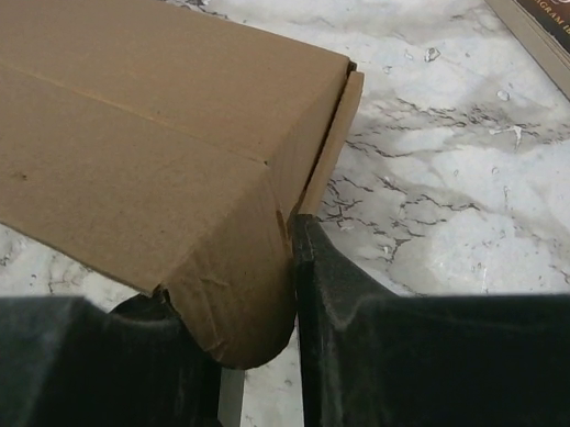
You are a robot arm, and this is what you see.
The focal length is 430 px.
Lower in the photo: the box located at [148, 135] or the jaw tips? In the photo, the jaw tips appear lower than the box located at [148, 135].
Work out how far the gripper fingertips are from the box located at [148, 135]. The box located at [148, 135] sits 0.055 m from the gripper's fingertips.
